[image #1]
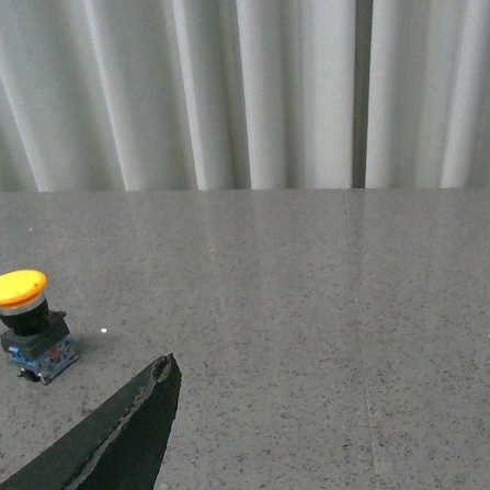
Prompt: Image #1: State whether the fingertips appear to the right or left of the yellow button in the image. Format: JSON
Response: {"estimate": "right"}

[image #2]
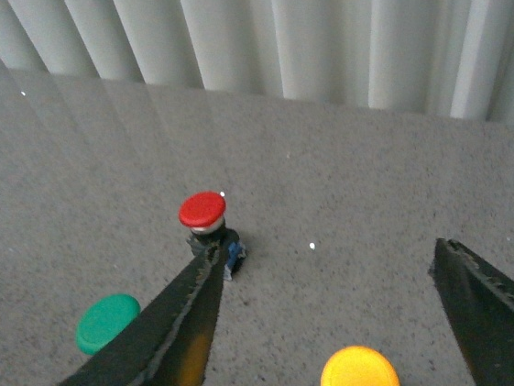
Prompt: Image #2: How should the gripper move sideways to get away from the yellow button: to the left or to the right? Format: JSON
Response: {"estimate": "left"}

